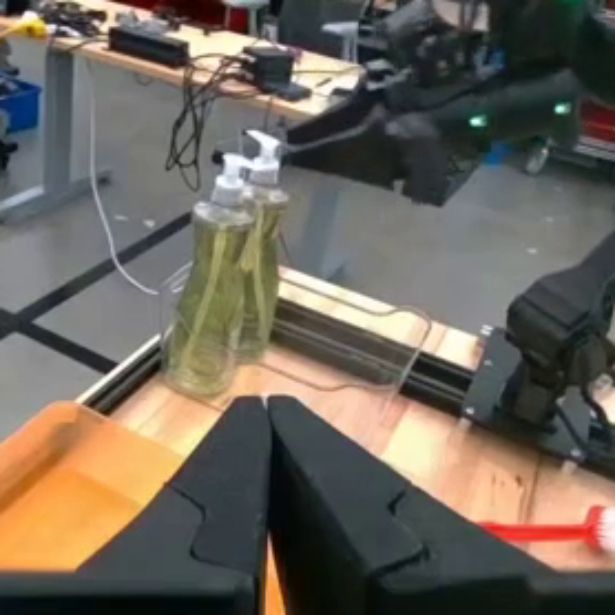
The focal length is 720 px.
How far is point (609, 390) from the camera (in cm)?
85.2
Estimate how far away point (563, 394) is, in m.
0.736
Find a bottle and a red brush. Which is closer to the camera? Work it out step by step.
Bottle: pixel (266, 195), depth: about 72.1 cm
Red brush: pixel (605, 532), depth: about 61.9 cm
Depths: 61.9 < 72.1
Answer: red brush
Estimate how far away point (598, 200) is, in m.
3.944
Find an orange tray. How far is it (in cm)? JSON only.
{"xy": [54, 492], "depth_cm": 61.3}
